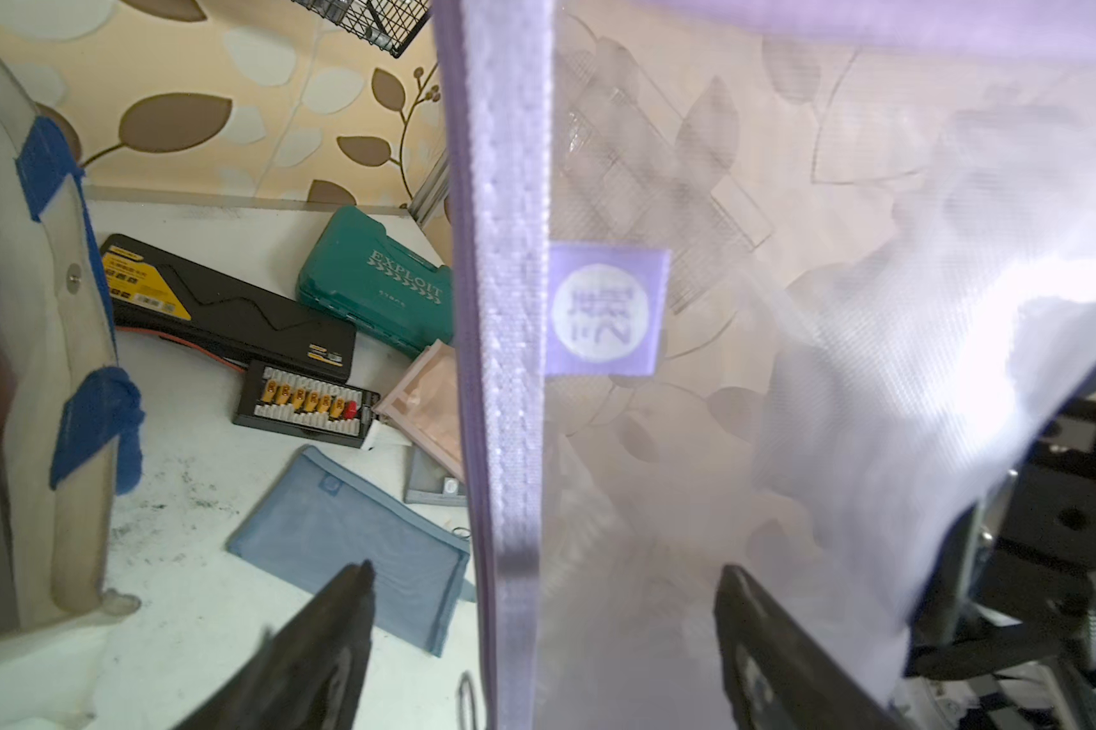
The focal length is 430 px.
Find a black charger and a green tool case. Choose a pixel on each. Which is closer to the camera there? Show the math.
Black charger: pixel (226, 308), depth ≈ 45.2 cm
Green tool case: pixel (378, 282), depth ≈ 59.1 cm
Depths: 45.2 < 59.1
Answer: black charger
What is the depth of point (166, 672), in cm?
30.5
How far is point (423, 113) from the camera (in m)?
0.71
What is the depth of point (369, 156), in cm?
70.0
